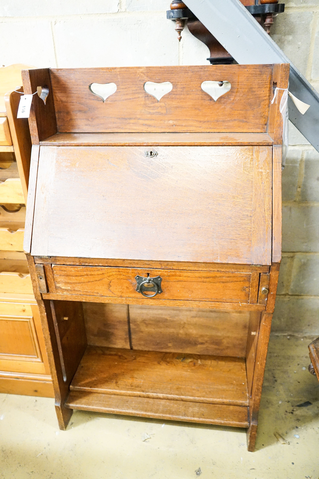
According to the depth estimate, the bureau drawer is 1.47 metres from the camera.
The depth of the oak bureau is 1.44 metres.
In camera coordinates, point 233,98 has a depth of 1.56 metres.
